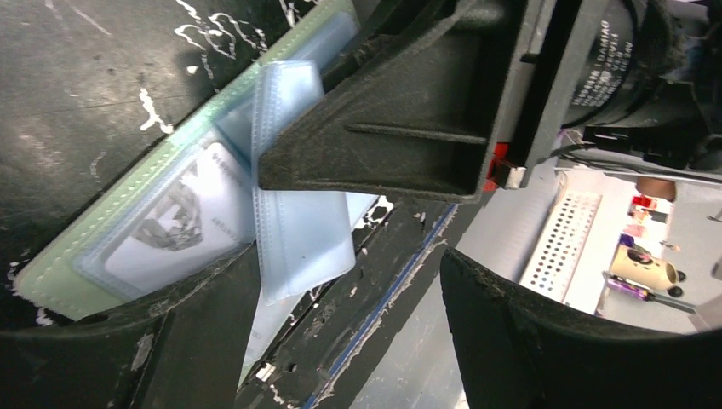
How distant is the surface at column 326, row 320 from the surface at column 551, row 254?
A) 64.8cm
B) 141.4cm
A) 64.8cm

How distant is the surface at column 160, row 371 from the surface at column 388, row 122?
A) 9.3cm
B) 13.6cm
A) 9.3cm

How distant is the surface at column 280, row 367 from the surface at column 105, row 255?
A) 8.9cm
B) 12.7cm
B) 12.7cm

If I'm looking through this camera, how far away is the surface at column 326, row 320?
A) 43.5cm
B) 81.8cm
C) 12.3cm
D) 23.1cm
D) 23.1cm

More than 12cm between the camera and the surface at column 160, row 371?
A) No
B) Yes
A) No

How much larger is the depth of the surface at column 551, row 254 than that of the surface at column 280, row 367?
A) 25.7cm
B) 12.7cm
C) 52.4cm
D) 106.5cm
C) 52.4cm

